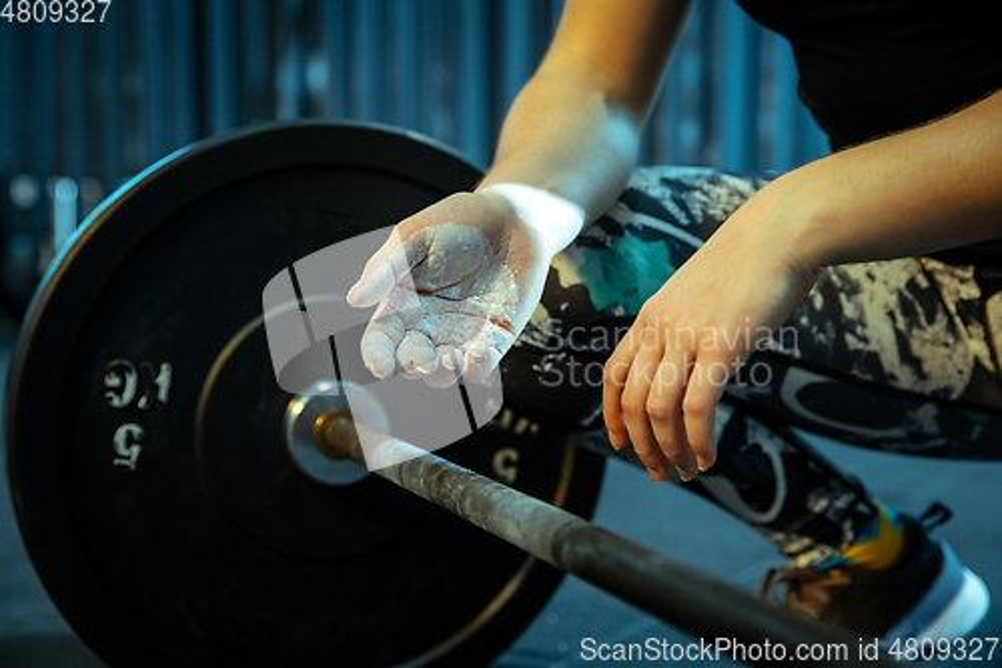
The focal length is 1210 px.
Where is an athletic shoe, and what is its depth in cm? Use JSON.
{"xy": [890, 590], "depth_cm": 107.3}
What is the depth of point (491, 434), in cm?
112.8
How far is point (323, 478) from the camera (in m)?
1.060
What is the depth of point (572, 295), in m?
0.989
